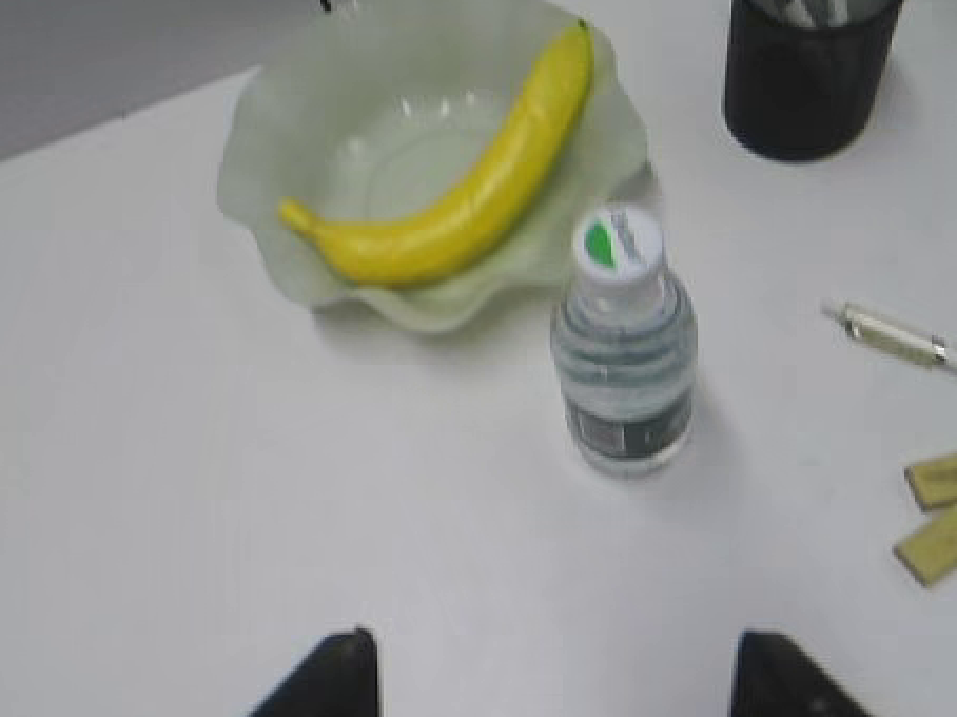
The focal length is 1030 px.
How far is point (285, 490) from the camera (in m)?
0.512
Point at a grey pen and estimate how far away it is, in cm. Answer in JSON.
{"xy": [913, 344], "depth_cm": 49.7}
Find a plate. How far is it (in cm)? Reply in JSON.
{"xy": [380, 106], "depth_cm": 58.3}
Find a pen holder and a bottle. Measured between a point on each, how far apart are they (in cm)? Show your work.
Pen holder: at (802, 85), depth ≈ 50.3 cm
Bottle: at (622, 330), depth ≈ 37.2 cm
Gap in the image plane ≈ 16.3 cm
Depth gap = 50.3 - 37.2 = 13.1 cm
Straight-line distance = sqrt(gap in the image plane^2 + depth gap^2) = sqrt(16.3^2 + 13.1^2) = 20.9 cm
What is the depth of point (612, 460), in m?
0.469
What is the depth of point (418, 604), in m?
0.483
